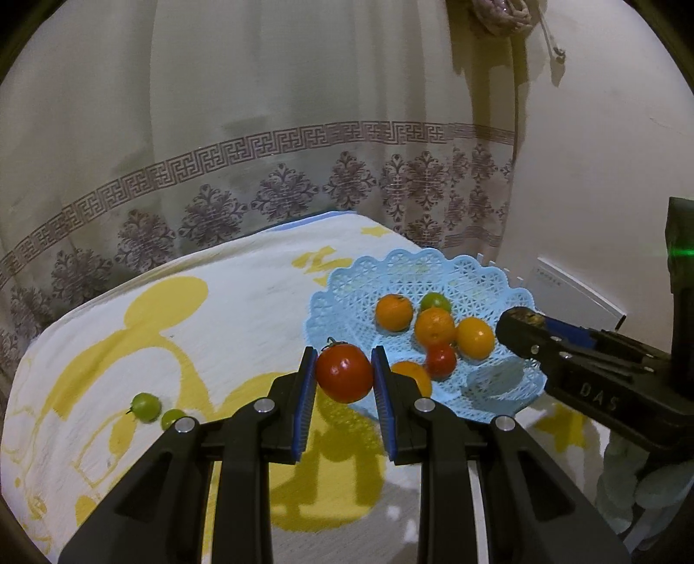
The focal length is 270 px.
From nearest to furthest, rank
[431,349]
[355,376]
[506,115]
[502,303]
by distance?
[355,376], [431,349], [502,303], [506,115]

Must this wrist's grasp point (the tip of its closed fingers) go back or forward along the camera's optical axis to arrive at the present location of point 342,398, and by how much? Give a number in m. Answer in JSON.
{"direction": "back", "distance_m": 0.020}

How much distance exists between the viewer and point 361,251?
0.38 metres

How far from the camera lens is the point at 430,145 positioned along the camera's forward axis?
52.4 cm

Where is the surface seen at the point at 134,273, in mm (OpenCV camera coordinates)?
(-419, -25, 414)

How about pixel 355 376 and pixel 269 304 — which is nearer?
pixel 355 376

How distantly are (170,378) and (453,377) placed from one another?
28.6 cm

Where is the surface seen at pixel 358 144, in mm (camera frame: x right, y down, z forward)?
(31, -317, 539)

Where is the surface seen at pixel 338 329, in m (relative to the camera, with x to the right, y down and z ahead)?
(-0.006, 0.039, 0.240)

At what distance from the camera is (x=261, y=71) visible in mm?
355

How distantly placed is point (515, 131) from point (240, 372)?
0.99m

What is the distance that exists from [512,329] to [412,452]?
0.390ft

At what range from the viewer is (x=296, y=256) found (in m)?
0.38

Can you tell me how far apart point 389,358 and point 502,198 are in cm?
84.9

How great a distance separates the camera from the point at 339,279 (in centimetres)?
26.5

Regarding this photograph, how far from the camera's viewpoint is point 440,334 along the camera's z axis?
0.730 feet

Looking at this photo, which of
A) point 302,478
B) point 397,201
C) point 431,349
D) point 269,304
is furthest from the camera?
point 397,201

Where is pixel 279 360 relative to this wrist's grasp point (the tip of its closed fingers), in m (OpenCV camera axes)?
(-0.064, 0.038, 0.121)

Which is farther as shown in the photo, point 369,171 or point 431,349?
point 369,171

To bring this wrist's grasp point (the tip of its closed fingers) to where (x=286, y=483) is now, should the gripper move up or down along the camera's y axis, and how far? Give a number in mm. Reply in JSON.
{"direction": "down", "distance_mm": 113}

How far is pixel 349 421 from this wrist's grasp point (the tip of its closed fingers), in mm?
100

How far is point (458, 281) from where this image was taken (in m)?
0.28

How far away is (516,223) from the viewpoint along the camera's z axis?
32.29 inches

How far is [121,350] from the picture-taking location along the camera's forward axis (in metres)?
0.25

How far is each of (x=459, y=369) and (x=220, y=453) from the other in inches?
8.44

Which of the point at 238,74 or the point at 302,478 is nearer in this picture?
the point at 302,478

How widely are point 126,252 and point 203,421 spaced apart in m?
0.40
